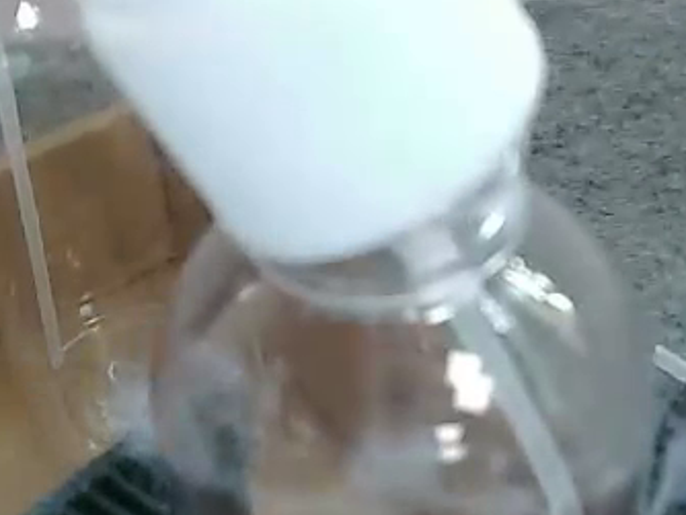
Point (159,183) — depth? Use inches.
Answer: Estimated at 7.4 in.
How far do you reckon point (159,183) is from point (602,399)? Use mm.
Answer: It's about 111 mm.
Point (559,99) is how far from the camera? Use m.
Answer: Roughly 0.243 m from the viewpoint.
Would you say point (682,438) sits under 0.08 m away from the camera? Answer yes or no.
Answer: no
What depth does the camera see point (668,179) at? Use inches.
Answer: Around 8.6 in.
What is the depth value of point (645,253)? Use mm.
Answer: Approximately 202 mm.
